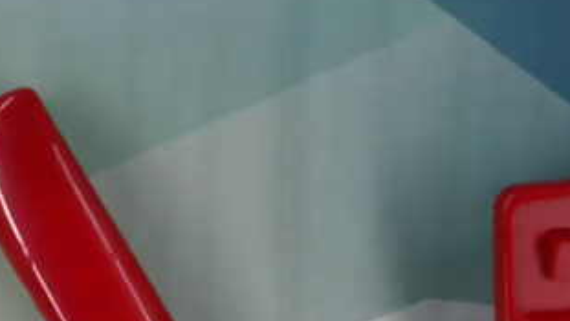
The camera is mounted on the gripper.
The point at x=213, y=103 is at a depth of 15.7 in.
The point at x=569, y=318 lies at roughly 14.7 in from the camera.
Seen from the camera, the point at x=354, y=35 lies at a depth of 16.0 in.
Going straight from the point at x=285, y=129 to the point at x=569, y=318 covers 6.0 in.
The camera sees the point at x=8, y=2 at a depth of 15.1 in.
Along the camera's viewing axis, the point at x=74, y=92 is 15.3 in out.
